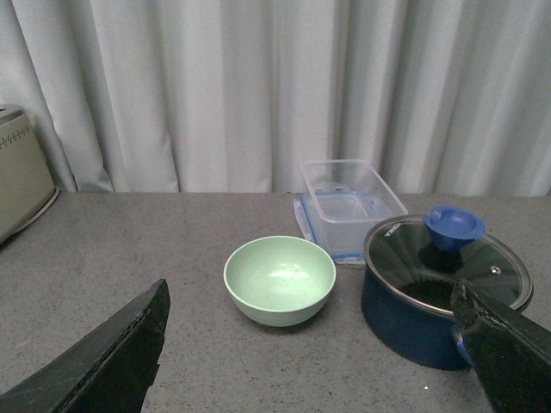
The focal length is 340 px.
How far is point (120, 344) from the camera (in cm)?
7.4
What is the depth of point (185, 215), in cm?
62.3
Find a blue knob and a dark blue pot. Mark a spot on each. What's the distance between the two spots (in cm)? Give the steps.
Blue knob: pixel (455, 227), depth ≈ 32.5 cm
Dark blue pot: pixel (405, 322), depth ≈ 33.7 cm
Difference across the image ≈ 10.4 cm
Depth difference = 33.7 - 32.5 = 1.2 cm
Total distance = √(difference across the image² + depth difference²) = √(10.4² + 1.2²) = 10.5 cm
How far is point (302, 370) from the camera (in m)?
0.36
